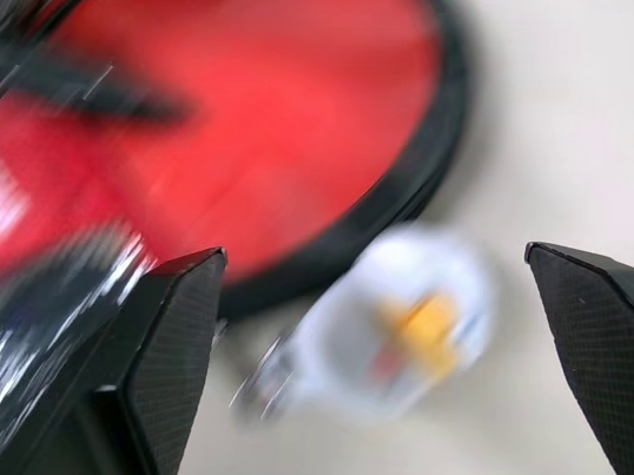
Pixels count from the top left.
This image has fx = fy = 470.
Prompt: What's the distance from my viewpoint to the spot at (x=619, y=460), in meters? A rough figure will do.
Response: 0.07 m.

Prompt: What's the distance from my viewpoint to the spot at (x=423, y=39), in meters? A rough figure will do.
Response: 0.18 m.

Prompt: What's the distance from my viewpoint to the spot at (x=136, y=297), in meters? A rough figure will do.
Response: 0.07 m.

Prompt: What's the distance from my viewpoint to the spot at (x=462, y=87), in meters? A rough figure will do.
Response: 0.18 m.

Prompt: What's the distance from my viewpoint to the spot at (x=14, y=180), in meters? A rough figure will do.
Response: 0.18 m.

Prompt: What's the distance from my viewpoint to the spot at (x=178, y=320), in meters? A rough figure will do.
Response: 0.08 m.

